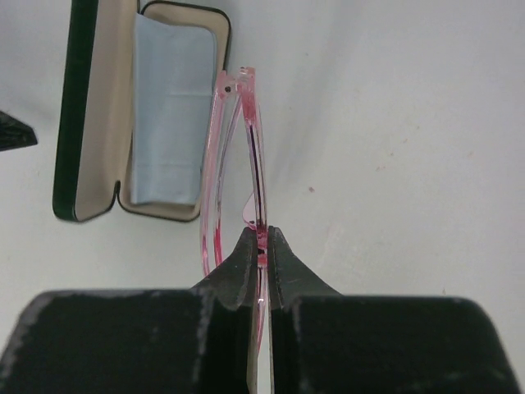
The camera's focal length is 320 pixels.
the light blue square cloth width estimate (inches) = 2.3
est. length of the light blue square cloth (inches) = 5.5
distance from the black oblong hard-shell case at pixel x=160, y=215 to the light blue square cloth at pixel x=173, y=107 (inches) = 3.4
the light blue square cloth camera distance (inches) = 9.8
